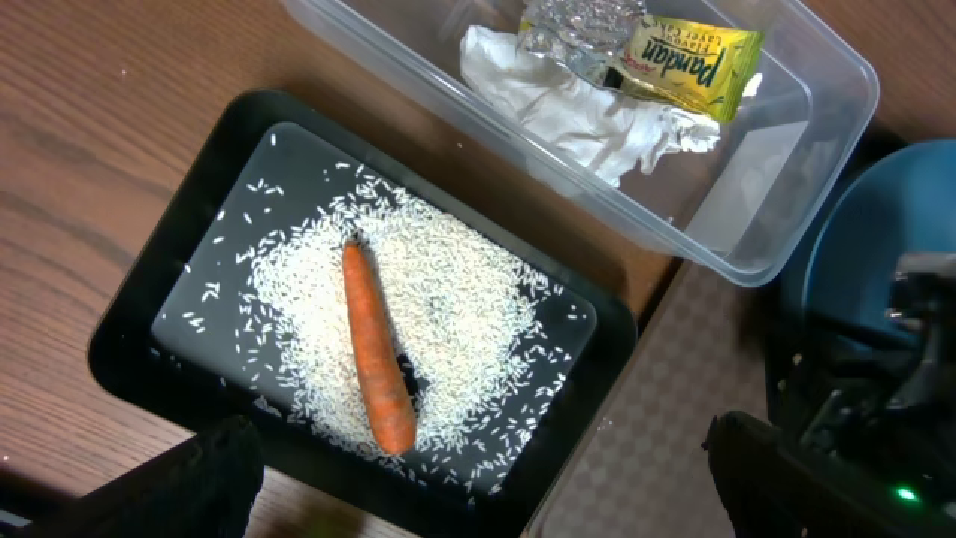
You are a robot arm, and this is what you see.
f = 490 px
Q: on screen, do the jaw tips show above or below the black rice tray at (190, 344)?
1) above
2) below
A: 2)
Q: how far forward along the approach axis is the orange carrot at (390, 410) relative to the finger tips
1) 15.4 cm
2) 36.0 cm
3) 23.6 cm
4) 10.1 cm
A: 1)
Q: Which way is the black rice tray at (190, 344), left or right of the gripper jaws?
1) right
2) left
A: 2)
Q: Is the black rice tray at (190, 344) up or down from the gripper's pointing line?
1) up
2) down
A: 2)
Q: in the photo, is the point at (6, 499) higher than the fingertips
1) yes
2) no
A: 2)
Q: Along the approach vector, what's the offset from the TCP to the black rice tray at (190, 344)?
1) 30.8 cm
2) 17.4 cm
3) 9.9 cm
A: 2)
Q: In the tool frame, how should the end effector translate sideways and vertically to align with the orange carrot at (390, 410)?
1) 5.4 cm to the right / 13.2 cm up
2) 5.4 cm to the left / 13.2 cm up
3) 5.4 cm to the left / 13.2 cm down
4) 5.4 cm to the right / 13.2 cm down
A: 3)
